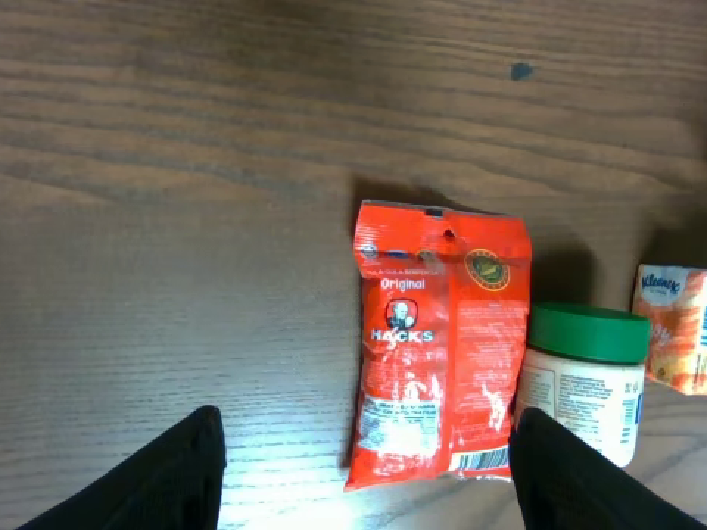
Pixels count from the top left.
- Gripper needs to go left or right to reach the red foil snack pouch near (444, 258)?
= right
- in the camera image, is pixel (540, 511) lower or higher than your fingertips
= lower
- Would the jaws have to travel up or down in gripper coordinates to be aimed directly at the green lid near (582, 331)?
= down
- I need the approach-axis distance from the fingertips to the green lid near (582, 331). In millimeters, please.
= 143
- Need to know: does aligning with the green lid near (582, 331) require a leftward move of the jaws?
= no
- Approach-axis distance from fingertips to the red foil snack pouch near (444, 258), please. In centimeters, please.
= 16.8
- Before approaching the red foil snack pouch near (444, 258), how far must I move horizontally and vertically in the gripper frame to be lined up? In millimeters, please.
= 44 to the right; 41 down
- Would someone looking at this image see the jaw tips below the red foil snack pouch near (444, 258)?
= yes
